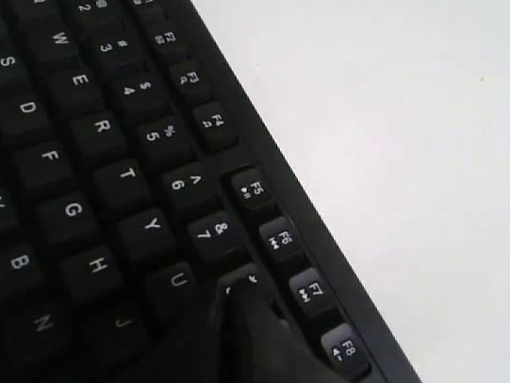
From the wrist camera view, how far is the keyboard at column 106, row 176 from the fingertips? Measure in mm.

62 mm.

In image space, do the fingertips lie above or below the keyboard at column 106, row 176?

Below.

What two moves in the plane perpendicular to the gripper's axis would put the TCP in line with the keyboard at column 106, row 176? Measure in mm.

Left: 36 mm and up: 32 mm.

